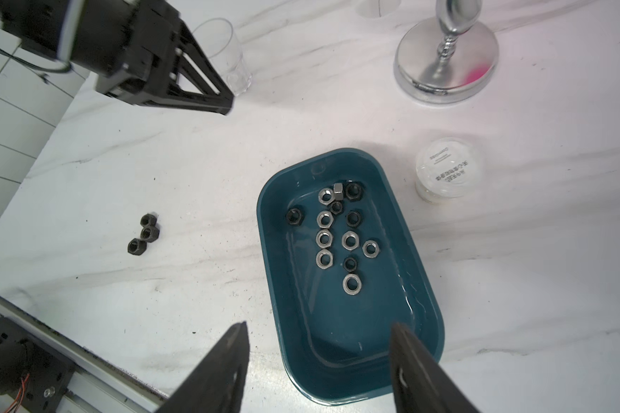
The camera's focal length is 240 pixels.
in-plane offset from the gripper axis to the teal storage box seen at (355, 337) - 0.041 meters right; 0.181 meters down
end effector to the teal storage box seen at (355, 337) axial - 0.128 meters
